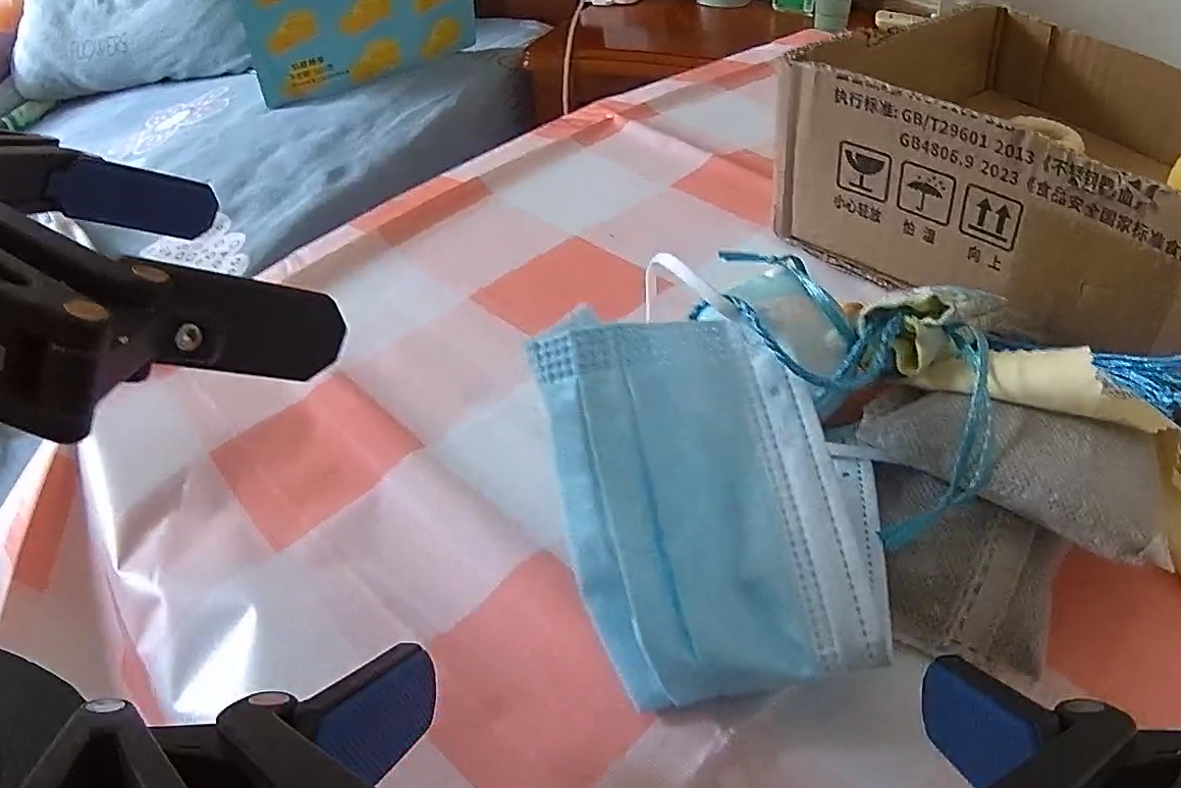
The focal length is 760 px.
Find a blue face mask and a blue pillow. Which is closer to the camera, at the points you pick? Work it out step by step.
Blue face mask: pixel (727, 552), depth ≈ 14.6 cm
Blue pillow: pixel (126, 3), depth ≈ 65.1 cm
Comparison: 14.6 < 65.1
Answer: blue face mask
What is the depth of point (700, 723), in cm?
16.3
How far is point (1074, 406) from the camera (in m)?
0.164
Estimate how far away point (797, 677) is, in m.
0.146
